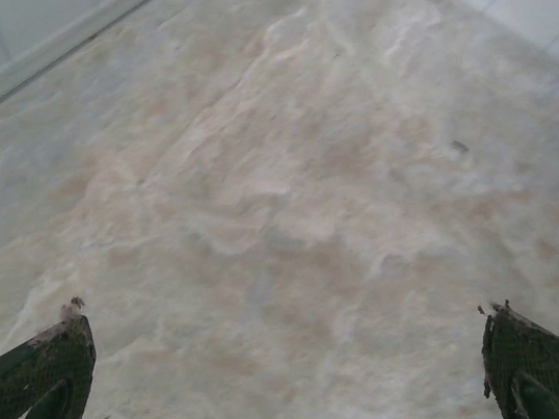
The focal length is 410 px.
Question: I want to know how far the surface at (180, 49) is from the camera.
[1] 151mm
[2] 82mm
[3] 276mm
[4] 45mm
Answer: 3

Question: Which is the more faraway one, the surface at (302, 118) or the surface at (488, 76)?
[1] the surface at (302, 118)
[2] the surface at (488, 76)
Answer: 2

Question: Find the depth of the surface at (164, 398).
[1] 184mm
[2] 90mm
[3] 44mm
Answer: 1

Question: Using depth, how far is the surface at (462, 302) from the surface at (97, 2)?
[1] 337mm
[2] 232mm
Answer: 1

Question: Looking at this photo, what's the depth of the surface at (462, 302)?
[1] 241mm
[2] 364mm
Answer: 1

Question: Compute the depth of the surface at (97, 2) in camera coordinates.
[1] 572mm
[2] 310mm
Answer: 2

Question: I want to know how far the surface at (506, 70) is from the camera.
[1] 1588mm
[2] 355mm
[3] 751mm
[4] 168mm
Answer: 2

